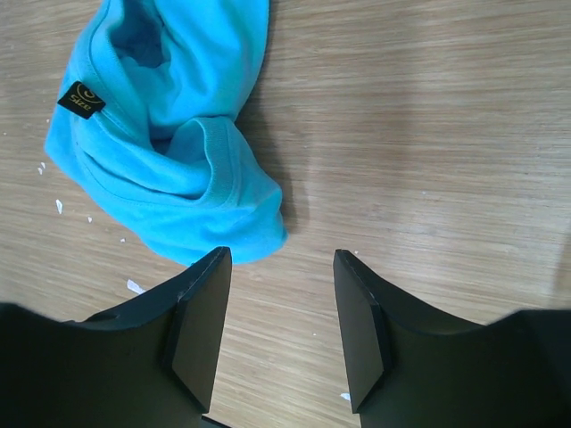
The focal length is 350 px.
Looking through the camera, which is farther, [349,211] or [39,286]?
[39,286]

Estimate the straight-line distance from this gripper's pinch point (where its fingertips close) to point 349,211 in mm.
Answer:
94

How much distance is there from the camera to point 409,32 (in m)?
0.184

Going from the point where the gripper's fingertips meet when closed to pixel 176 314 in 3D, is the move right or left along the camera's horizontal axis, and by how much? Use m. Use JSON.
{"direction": "left", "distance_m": 0.022}

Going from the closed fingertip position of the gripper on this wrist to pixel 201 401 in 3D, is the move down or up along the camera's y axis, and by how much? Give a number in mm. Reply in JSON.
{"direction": "down", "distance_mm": 37}

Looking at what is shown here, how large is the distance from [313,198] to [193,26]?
127 millimetres

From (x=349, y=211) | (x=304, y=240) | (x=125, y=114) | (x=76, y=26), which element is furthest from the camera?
(x=76, y=26)

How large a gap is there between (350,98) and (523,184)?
0.105 m

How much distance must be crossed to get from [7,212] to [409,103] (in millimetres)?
471

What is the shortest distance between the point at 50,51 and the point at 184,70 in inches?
7.73

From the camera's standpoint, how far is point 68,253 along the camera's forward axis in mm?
391

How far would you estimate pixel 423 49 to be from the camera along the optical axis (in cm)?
18.3

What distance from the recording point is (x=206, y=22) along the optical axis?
195mm

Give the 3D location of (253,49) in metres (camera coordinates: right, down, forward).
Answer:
(-0.020, -0.098, 0.208)

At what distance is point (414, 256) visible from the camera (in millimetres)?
220

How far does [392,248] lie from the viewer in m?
0.225

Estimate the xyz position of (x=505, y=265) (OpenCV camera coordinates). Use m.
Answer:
(0.126, 0.030, 0.199)

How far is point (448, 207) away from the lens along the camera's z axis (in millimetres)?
203

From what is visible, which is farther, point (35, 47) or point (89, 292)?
point (89, 292)

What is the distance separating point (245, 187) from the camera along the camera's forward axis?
0.683 feet

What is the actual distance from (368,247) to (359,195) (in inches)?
1.41

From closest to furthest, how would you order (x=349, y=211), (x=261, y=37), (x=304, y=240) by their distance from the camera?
(x=261, y=37) → (x=349, y=211) → (x=304, y=240)

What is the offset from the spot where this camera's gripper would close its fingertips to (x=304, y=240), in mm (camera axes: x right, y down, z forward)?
(16, 1, 102)

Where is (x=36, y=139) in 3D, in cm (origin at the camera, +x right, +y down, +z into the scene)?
(-25.5, -7.5, 35.1)

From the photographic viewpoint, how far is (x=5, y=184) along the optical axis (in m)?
0.402

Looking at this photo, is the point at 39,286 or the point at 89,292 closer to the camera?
the point at 89,292

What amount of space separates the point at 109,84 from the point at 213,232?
10.2 cm
